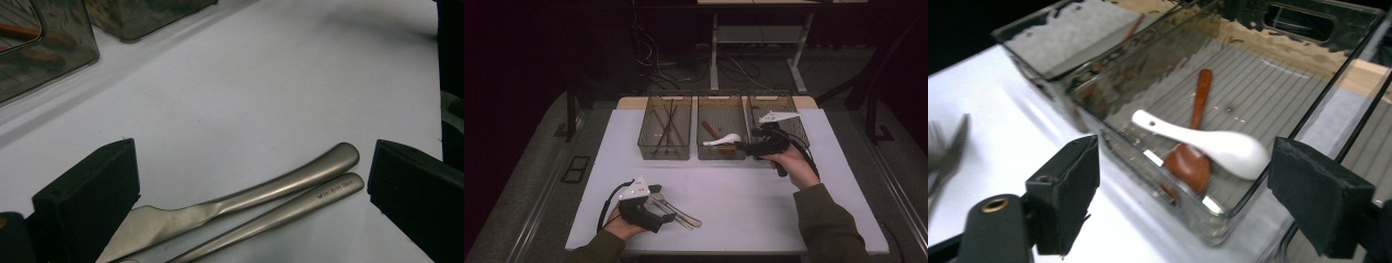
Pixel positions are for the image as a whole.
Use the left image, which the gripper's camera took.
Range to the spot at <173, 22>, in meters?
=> 0.253 meters.
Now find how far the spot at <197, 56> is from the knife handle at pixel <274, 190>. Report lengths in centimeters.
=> 14.4 centimeters.
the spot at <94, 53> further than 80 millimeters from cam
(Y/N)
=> Y.
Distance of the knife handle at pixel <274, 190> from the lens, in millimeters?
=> 138 millimeters.
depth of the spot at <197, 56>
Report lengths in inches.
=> 8.7 inches.
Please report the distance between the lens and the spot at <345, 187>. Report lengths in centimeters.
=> 14.4 centimeters.
